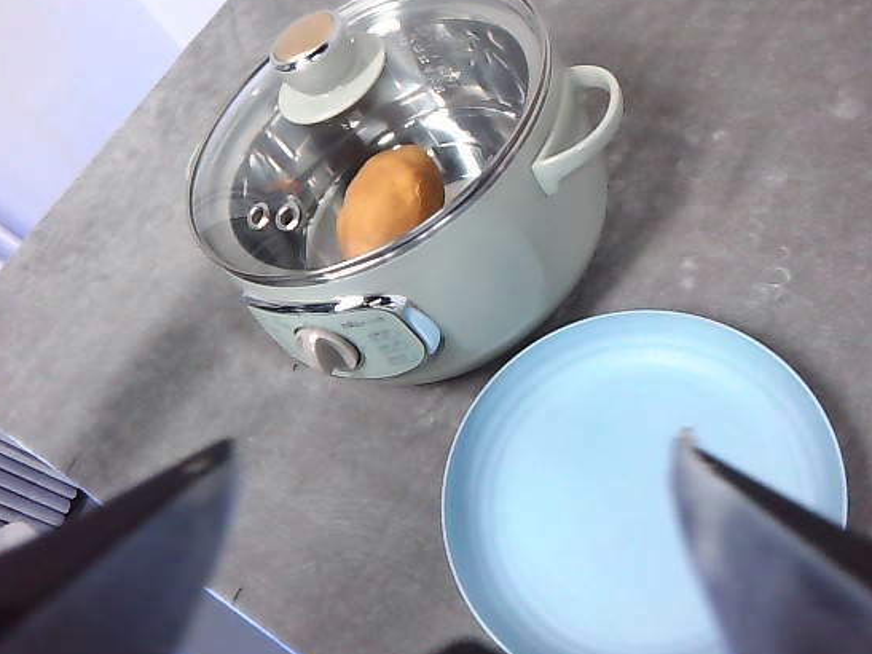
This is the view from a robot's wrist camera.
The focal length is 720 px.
How far must the end effector move forward until its tips are level with the tan-orange potato located at x=388, y=198?
That'd be 311 mm.

How far must the end effector move forward until its tips are level with the empty light-blue plate located at x=644, y=496?
That'd be 199 mm.

Relative to where the hand is now, is the tan-orange potato located at x=388, y=198 left or right?
Left, no doubt.

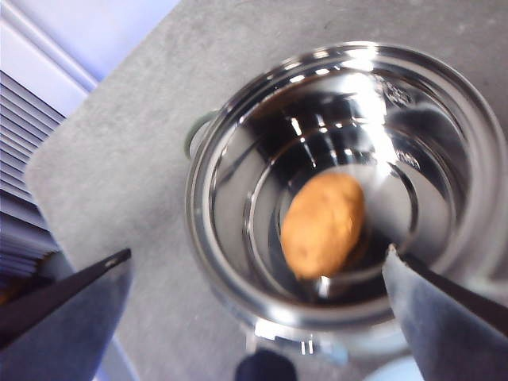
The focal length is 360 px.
How far must the end effector move forward until its tips are level with the tan-orange potato?
That'd be 135 mm.

Relative to where the hand is now, is the tan-orange potato left or right?
Right, no doubt.

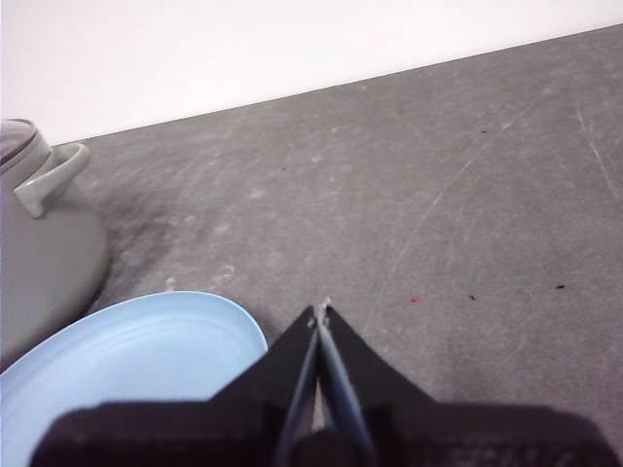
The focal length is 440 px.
How far must the end effector move forward until its tips are level with the steamer located at x=44, y=248?
That'd be 173 mm.

Relative to where the hand is now, is the steamer located at x=44, y=248 left or right?
Left, no doubt.

